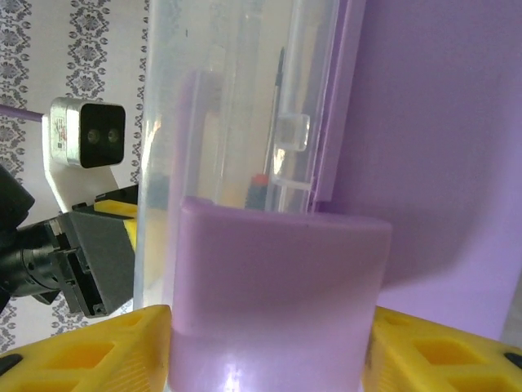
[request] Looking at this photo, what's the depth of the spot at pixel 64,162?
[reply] about 20.1 centimeters
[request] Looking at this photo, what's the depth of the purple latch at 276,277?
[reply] about 7.3 centimeters
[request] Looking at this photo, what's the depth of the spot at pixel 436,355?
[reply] about 7.1 centimeters
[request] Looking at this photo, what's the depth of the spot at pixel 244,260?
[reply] about 7.2 centimeters
